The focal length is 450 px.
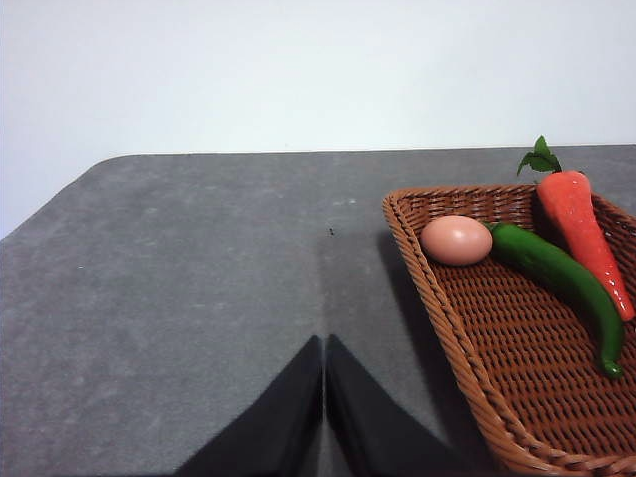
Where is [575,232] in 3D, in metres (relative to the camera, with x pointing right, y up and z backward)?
(0.208, 0.005, -0.366)

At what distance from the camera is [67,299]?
0.392 meters

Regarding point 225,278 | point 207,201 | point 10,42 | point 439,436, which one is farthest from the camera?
point 10,42

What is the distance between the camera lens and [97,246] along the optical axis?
47.6cm

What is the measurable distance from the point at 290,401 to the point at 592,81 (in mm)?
814

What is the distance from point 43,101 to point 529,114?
75.9 cm

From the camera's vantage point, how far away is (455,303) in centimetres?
35.6

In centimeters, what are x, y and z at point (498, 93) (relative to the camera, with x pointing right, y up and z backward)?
(28.5, 22.9, -71.7)

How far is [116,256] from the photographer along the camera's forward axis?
17.94 inches

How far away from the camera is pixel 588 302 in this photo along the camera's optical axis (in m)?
0.318

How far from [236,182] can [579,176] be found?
41.8cm

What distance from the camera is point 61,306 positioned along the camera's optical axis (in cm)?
38.3

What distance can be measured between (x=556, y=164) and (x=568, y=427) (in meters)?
0.249

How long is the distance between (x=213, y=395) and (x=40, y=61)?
622 mm

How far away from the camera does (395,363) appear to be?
0.315 m

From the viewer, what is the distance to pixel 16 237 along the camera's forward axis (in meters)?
0.496

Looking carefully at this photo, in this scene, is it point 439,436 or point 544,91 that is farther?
point 544,91

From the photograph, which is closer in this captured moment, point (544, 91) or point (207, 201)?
point (207, 201)

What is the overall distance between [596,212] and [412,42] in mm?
405

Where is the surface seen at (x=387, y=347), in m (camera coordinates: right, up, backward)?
(0.051, -0.079, -0.330)

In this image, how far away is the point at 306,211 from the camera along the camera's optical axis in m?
0.543

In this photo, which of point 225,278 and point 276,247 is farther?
point 276,247

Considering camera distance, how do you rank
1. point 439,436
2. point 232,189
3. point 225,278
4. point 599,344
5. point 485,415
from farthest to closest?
point 232,189 → point 225,278 → point 599,344 → point 439,436 → point 485,415
